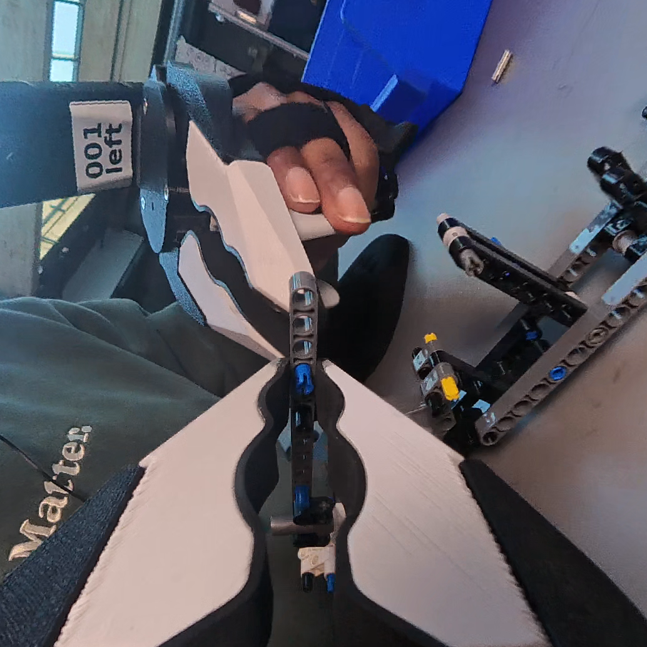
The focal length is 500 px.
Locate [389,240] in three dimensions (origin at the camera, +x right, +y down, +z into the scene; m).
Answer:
(0.049, -0.056, 0.401)

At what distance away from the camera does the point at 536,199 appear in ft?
0.837

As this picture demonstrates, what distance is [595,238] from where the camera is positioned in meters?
0.181

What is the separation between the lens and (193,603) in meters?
0.063

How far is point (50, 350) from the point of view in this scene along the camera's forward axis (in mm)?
371

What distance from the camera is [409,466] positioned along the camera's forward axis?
9.2 cm

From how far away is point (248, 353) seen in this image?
17.81 inches

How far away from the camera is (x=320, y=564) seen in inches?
8.96

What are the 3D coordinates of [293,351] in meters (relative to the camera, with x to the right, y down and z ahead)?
(-0.009, 0.010, 0.142)

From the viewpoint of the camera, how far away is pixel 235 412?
0.353 ft

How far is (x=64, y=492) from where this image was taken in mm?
268

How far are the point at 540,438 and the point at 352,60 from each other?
52.0 cm

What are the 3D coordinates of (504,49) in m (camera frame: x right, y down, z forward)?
(0.115, -0.168, 0.368)
